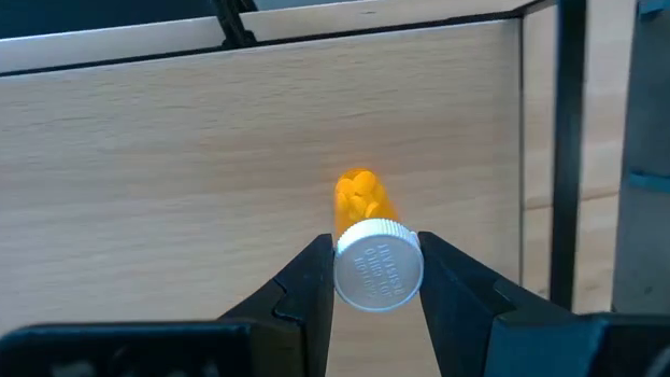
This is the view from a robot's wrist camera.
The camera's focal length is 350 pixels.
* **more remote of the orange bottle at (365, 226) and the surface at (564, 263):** surface at (564, 263)
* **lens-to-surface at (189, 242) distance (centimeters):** 16.1
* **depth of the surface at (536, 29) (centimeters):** 14.7
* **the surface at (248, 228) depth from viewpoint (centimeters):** 16.1
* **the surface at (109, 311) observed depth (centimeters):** 16.5
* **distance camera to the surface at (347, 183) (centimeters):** 15.0
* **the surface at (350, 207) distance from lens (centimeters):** 14.6
